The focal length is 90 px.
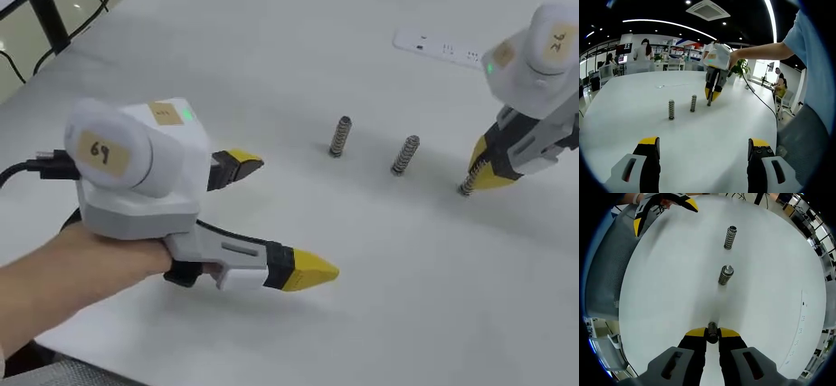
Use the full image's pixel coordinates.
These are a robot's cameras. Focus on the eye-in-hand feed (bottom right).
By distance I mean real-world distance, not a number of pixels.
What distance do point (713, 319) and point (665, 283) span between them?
117 millimetres

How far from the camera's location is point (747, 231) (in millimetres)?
176

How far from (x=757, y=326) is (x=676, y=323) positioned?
0.158m

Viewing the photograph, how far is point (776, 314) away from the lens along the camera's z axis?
0.146 meters

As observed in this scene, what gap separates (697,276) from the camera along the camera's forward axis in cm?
15.6

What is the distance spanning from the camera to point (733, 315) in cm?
14.7

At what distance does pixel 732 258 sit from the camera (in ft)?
0.531

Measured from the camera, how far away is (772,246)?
17.0 centimetres

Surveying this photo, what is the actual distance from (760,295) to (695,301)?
0.128 m

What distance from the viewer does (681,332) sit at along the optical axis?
0.141 m

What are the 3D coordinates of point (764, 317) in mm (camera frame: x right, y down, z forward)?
(111, 54, 145)

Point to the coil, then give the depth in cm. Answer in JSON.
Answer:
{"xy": [712, 331], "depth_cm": 10.8}

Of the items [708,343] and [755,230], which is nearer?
[708,343]

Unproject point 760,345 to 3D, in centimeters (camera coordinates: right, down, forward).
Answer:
(10.8, 11.8, 13.6)

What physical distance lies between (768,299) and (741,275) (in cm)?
7.8

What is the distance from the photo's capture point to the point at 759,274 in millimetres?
158

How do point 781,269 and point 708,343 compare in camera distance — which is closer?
point 708,343

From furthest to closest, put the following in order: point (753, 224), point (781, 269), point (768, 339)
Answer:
point (753, 224) > point (781, 269) > point (768, 339)
